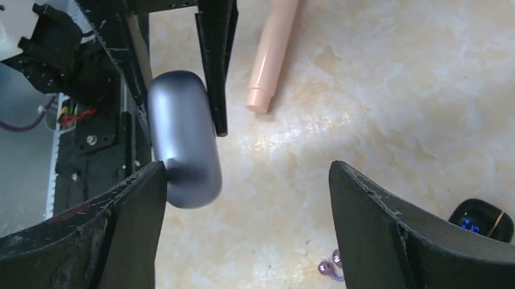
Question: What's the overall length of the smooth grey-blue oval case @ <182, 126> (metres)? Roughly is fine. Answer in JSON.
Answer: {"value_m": 0.06}

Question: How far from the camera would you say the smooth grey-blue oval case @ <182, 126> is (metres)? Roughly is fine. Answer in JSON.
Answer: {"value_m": 0.16}

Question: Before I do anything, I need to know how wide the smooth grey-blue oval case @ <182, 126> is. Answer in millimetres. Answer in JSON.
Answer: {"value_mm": 26}

